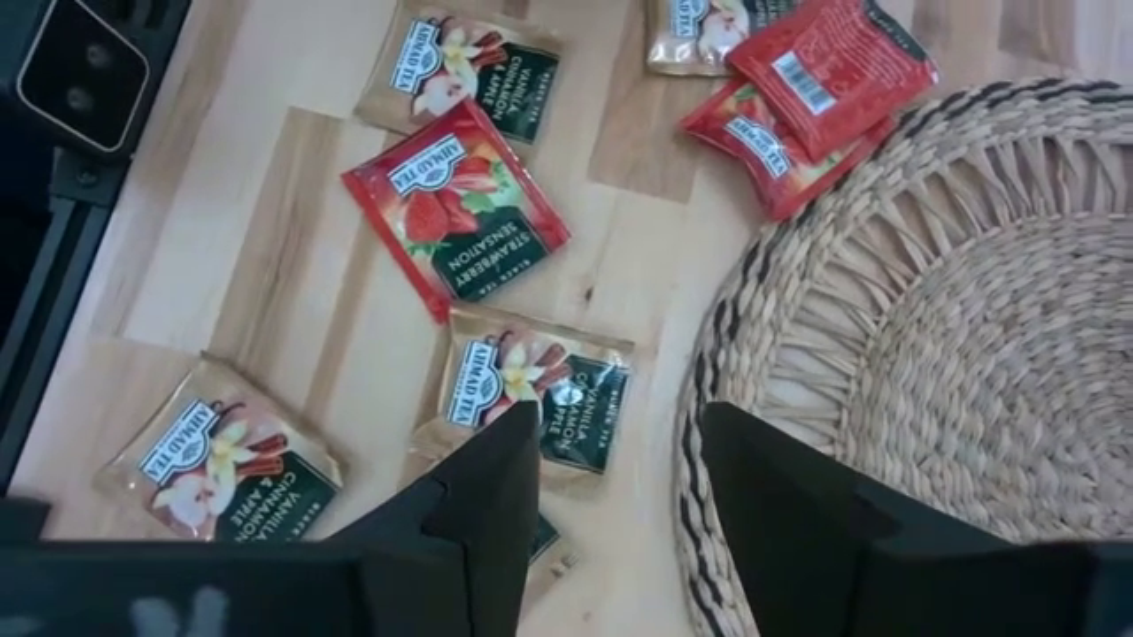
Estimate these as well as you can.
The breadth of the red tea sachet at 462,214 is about 6 cm.
